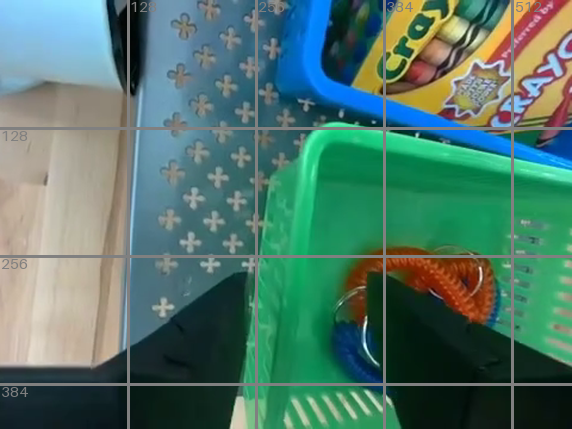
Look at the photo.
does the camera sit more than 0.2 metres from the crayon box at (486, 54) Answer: no
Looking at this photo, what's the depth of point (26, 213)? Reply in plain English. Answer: From the viewpoint of this photo, point (26, 213) is 0.228 metres away.
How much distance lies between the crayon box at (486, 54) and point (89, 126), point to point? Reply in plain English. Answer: Going straight from the crayon box at (486, 54) to point (89, 126) covers 0.215 metres.
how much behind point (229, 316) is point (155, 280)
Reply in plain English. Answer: The depth gap between point (229, 316) and the farther point (155, 280) is 0.053 metres.
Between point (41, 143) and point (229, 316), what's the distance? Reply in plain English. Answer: The distance separating point (41, 143) and point (229, 316) is roughly 0.209 metres.
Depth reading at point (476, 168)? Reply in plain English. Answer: Point (476, 168) is at a depth of 0.105 metres.
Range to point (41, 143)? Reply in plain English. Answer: Point (41, 143) is at a depth of 0.225 metres.
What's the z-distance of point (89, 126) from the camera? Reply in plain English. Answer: The photo places point (89, 126) at a depth of 0.234 metres.
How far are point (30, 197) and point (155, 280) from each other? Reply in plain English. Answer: From point (30, 197) to point (155, 280) it is 0.149 metres.
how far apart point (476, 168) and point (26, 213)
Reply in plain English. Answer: A string stretched from point (476, 168) to point (26, 213) would measure 0.242 metres.
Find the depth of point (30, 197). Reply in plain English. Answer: From the lens, point (30, 197) is about 0.227 metres away.
